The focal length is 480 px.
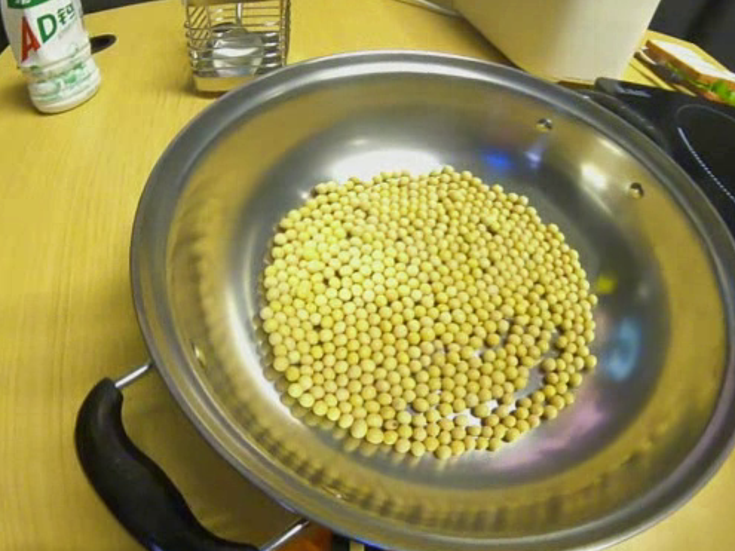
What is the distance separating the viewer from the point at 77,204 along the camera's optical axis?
260mm

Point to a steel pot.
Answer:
(238, 202)

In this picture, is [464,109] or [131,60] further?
[131,60]

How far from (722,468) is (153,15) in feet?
2.405

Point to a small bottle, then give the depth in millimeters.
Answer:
(48,21), 247 millimeters

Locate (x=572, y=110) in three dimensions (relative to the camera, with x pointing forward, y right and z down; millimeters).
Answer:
(237, 115, -108)

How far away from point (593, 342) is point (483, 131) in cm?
14.3

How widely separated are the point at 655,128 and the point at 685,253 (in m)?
0.158

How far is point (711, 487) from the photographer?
0.192m

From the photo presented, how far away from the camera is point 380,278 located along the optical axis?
22.2 centimetres

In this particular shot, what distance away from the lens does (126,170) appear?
0.932 feet

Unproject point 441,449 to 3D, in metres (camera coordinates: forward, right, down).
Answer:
(0.175, 0.030, 0.078)

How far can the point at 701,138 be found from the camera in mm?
317

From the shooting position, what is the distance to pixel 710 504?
18.6cm

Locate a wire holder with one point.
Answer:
[238, 27]

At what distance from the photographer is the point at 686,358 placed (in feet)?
0.608

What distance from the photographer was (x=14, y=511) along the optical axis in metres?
0.144

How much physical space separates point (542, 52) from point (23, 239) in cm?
45.9

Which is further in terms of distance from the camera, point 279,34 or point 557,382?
point 279,34

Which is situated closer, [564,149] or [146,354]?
[146,354]
